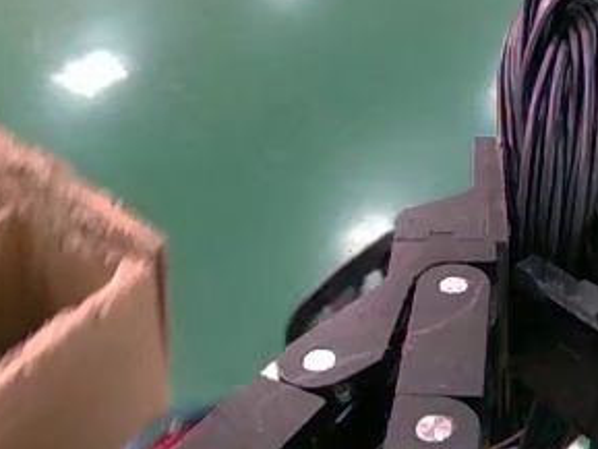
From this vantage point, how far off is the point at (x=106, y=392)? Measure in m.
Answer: 0.463 meters
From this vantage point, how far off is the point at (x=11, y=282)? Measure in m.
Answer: 0.512 meters
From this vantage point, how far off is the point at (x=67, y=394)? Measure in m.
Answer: 0.436 meters
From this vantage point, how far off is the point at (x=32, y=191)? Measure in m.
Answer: 0.487 meters
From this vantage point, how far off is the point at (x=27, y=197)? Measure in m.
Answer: 0.490 meters
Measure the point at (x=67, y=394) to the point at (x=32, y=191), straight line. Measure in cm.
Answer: 11.0 centimeters
